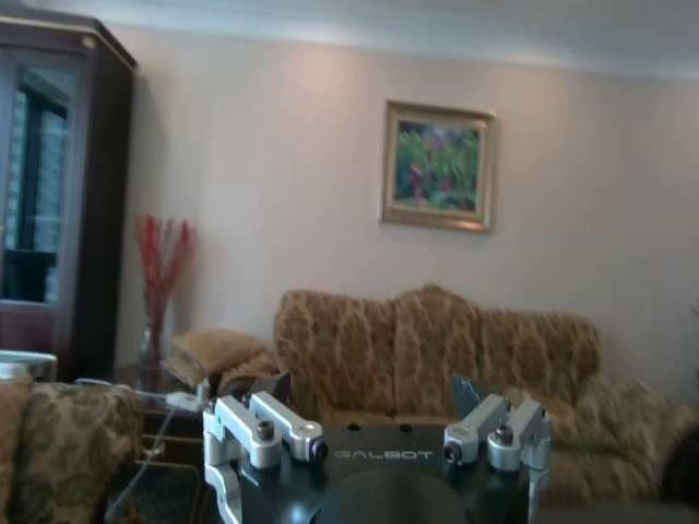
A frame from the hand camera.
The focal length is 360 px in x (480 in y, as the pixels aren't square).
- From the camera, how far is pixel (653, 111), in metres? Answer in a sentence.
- The estimated depth of pixel (653, 111) from the camera is 2.587 m.
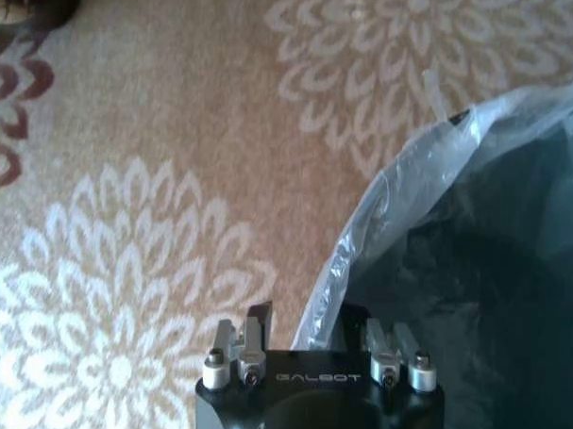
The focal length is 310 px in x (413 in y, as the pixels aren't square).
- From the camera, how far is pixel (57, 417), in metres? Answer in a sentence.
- The estimated depth of pixel (57, 417) from the camera is 0.410 m.
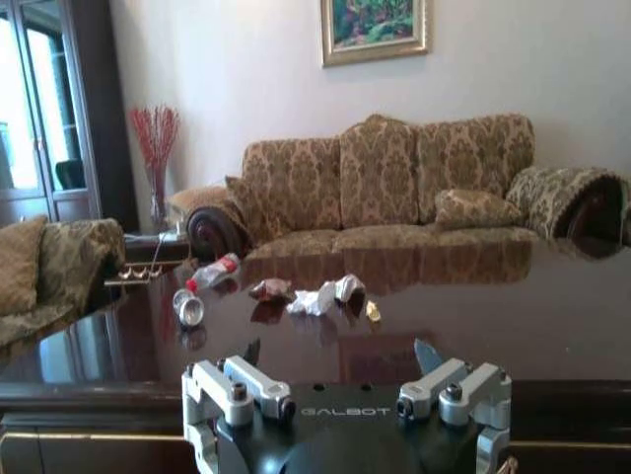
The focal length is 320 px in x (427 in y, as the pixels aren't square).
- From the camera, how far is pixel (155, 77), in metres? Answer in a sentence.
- The estimated depth of pixel (155, 77) from the camera is 2.717 m.
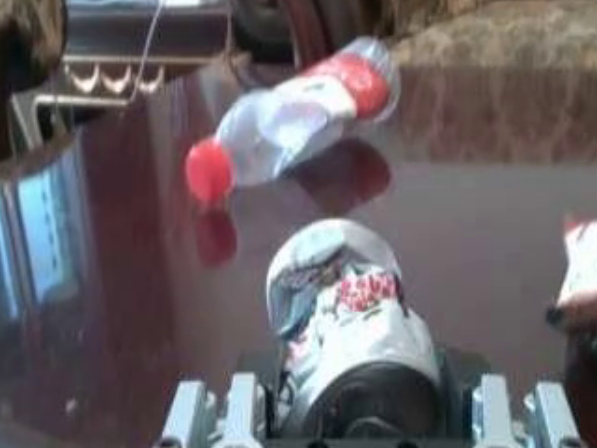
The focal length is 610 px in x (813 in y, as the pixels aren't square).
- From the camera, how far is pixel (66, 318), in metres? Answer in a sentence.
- The estimated depth of pixel (66, 318) from the camera is 0.328 m.
